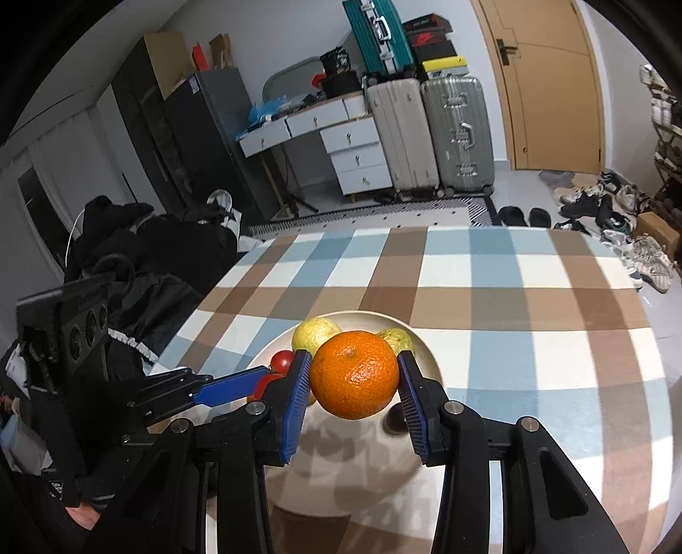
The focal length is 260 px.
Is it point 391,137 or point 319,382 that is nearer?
point 319,382

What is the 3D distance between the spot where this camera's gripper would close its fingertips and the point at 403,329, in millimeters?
116

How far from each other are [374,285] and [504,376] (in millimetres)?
195

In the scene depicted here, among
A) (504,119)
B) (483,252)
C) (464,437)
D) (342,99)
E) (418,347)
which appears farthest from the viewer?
(504,119)

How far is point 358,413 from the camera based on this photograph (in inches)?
4.00

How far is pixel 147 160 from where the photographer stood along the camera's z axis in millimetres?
1797

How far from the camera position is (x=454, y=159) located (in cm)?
127.4

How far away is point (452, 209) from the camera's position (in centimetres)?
133.6

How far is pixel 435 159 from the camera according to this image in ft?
4.434

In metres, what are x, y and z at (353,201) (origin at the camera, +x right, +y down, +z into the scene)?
(0.000, -0.654, 1.758)

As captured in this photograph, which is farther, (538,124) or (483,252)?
(538,124)

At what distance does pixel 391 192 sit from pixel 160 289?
1.460 metres

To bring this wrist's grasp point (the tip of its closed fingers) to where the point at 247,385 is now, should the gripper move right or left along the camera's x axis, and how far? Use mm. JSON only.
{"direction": "left", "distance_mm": 76}

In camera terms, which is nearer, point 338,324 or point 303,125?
point 338,324

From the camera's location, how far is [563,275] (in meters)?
0.244

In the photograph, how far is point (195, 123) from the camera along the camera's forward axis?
1.404 meters

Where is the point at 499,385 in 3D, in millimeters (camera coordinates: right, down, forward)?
(125, 77, 189)

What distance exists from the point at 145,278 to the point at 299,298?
1.603ft

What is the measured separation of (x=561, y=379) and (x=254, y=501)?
241 millimetres

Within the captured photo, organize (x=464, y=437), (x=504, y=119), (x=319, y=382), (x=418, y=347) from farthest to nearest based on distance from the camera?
(x=504, y=119) > (x=418, y=347) > (x=319, y=382) > (x=464, y=437)

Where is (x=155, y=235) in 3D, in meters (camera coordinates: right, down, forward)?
(-0.578, -0.174, 0.590)

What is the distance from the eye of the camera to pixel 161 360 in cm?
35.2

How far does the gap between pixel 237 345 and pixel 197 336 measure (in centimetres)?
10.7

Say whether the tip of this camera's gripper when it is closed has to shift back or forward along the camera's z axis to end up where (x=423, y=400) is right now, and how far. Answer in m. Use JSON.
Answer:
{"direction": "back", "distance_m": 0.048}

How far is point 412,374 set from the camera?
0.096 m

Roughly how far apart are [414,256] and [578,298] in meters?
0.229

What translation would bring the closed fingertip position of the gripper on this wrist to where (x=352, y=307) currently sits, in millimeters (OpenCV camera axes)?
(-3, -22, 188)
